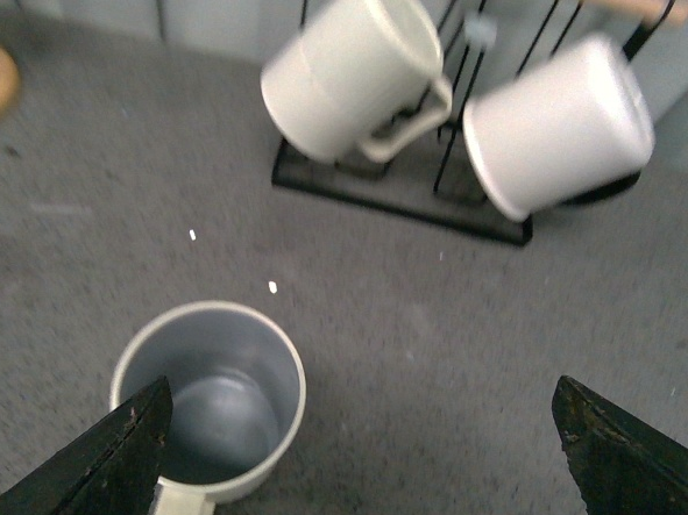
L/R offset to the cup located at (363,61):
0.019 meters to the right
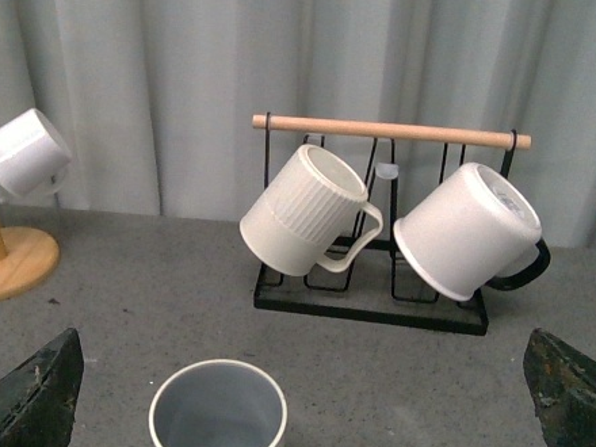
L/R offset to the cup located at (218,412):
0.030 meters to the left
